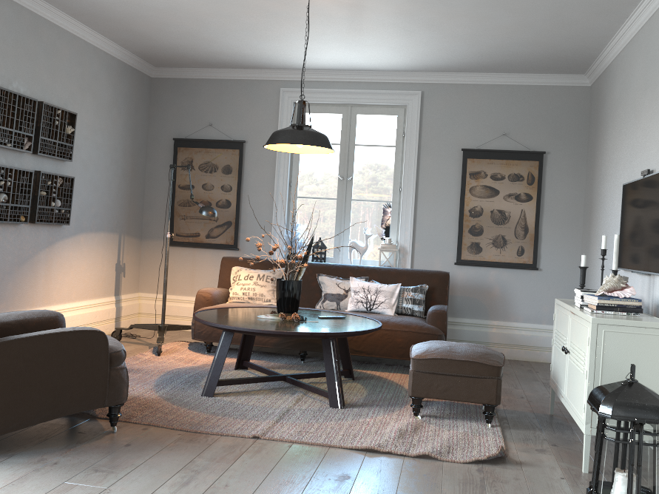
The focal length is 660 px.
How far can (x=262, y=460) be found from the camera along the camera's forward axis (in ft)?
10.2

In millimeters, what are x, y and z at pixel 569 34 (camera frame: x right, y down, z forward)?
(1850, -1636, 4997)

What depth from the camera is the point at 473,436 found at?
143 inches

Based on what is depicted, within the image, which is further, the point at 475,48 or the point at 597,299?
the point at 475,48

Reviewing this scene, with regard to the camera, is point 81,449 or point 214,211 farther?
point 214,211

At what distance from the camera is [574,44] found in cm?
524

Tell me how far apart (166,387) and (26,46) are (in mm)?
2810

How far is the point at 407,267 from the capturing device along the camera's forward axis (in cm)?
646

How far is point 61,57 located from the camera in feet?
17.8

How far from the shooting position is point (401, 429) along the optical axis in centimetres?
362

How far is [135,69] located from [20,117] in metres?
1.97

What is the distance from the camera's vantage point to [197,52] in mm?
6202

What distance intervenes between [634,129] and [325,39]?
2564 mm

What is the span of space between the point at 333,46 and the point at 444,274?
2.24 m

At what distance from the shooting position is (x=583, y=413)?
127 inches

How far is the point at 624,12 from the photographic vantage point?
4464 millimetres

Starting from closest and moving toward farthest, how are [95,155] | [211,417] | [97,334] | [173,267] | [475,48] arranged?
[97,334] → [211,417] → [475,48] → [95,155] → [173,267]

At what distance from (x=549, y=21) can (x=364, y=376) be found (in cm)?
298

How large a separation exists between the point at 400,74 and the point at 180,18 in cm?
225

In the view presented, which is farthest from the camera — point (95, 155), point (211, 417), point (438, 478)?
point (95, 155)

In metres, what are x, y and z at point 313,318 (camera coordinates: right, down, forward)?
(-0.11, 0.50, 4.65)

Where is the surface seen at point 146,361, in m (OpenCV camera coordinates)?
(-1.42, 0.88, 5.10)

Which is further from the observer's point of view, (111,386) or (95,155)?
(95,155)
